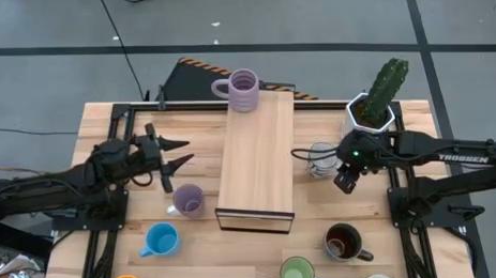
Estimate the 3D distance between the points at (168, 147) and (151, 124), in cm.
7.2
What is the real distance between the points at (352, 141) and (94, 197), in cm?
67.3
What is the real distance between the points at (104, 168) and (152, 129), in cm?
14.9
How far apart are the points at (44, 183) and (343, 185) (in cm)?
71.3
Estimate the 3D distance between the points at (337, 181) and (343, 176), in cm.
1.8
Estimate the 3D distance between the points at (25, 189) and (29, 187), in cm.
0.9
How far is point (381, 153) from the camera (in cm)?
77.1
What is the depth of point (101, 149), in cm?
76.7
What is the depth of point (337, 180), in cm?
87.7
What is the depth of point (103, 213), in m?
0.939
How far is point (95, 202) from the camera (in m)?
0.893
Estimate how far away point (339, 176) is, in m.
0.882
